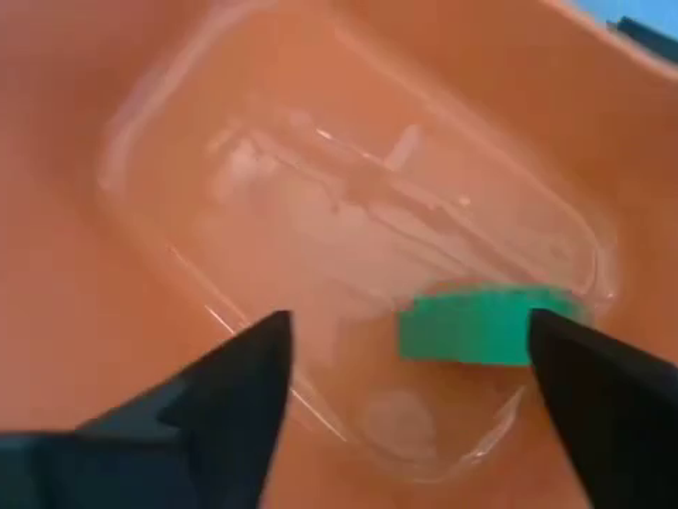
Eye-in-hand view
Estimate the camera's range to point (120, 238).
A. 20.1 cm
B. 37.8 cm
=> A. 20.1 cm
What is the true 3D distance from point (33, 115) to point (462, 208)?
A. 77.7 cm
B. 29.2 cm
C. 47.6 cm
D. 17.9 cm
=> D. 17.9 cm
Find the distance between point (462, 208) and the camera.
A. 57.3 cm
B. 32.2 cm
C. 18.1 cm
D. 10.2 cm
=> C. 18.1 cm
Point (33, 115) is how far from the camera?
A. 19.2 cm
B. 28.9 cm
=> A. 19.2 cm
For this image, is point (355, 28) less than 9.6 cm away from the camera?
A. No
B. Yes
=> A. No
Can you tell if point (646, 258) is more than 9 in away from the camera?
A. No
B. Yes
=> A. No
